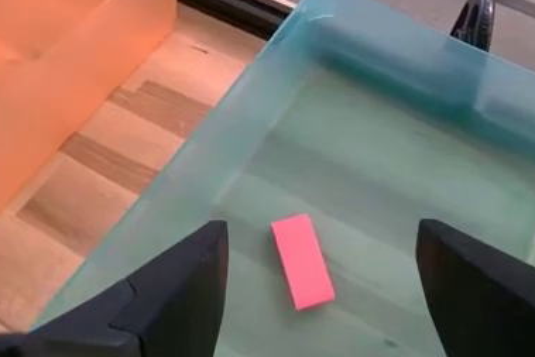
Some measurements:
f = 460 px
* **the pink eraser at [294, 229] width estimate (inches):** 0.8
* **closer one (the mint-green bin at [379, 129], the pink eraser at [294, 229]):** pink eraser
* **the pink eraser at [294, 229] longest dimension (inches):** 1.8
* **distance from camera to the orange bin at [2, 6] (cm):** 32.8
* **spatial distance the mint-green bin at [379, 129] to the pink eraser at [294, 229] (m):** 0.090
